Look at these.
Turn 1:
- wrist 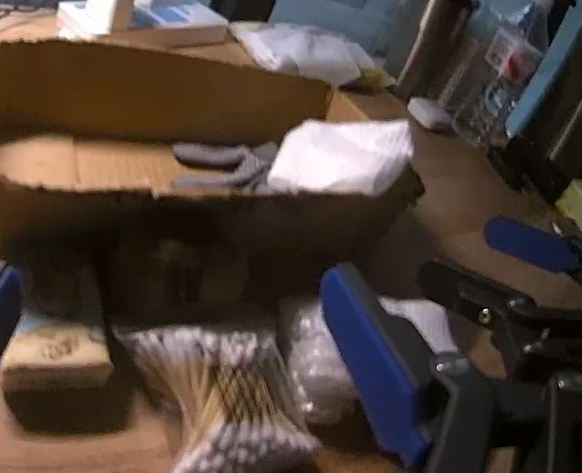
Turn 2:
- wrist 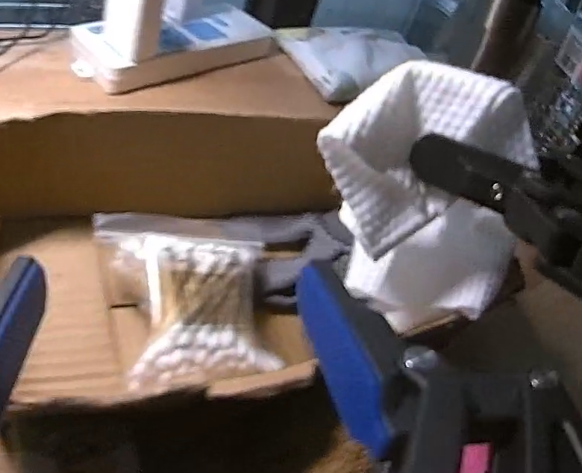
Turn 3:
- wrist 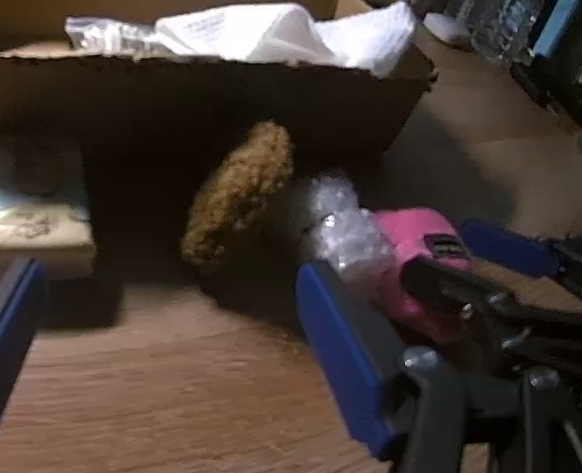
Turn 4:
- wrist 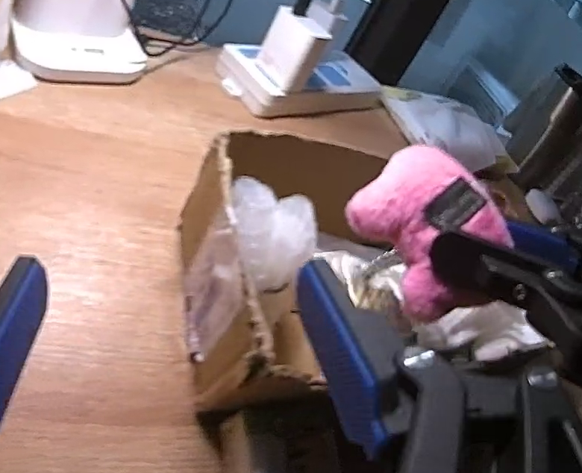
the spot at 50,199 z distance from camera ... 21.6 centimetres
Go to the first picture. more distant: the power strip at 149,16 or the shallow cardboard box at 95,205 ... The power strip
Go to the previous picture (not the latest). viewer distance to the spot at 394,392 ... 8.3 centimetres
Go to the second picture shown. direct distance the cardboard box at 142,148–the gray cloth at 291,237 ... 10.2 centimetres
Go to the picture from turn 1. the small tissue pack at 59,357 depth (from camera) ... 16.0 centimetres
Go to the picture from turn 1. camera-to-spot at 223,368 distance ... 18.6 centimetres
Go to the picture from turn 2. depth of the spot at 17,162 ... 18.7 centimetres
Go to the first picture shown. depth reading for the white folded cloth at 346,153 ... 27.5 centimetres
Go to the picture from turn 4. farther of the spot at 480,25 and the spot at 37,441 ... The spot at 480,25
